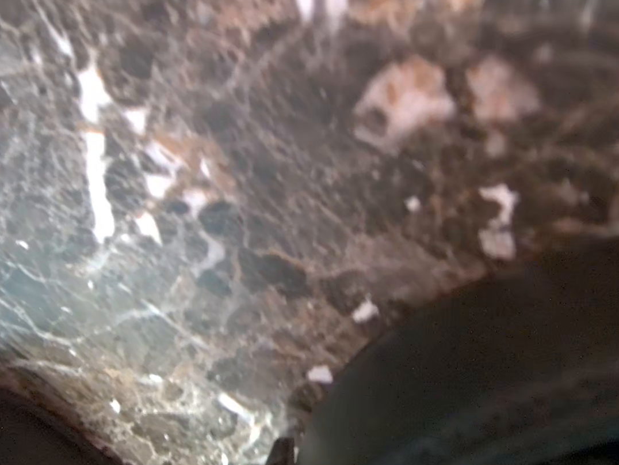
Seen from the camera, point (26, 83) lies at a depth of 9 cm.
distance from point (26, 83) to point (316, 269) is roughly 7 cm
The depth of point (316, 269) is 8 cm.
